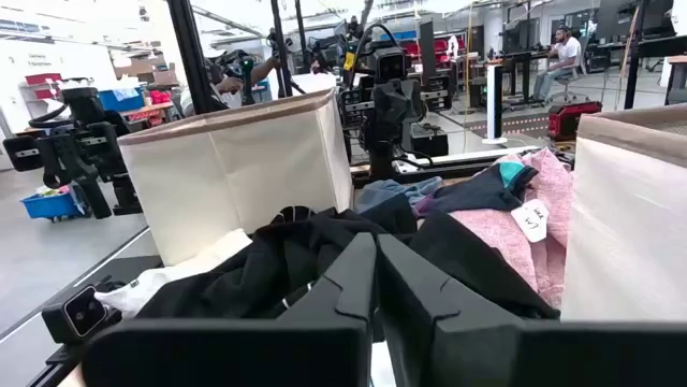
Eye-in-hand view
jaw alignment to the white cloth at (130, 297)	26.1 cm to the left, then 20.7 cm down
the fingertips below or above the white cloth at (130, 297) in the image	above
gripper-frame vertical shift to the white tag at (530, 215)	10.8 cm down
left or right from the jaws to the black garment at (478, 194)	right
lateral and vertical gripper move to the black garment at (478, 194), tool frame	17.3 cm to the right, then 10.5 cm down
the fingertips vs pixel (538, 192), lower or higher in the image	lower
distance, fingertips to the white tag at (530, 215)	36.2 cm
